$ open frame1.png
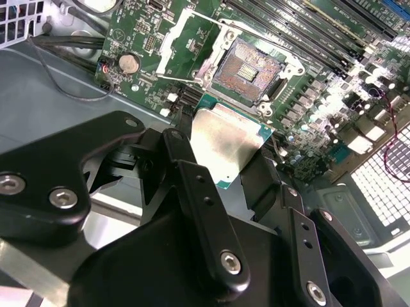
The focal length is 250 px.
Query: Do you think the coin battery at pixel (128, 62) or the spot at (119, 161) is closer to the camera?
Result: spot at (119, 161)
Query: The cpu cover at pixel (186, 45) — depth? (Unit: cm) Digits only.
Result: 25.6
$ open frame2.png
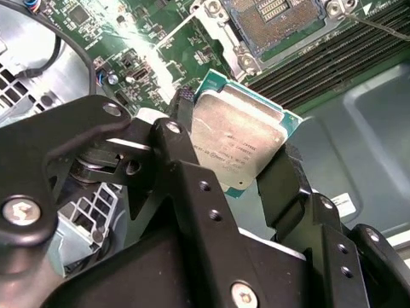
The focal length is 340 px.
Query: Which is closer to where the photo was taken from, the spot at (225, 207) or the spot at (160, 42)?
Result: spot at (225, 207)
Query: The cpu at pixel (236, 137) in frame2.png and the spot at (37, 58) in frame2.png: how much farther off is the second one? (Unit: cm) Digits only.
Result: 13.1
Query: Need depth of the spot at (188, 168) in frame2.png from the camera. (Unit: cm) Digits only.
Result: 9.3
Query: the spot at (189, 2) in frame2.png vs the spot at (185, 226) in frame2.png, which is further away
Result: spot at (189, 2) in frame2.png
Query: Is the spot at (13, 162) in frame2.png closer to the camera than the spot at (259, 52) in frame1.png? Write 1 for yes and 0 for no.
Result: 1
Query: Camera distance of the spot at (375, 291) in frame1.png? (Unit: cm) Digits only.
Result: 8.5
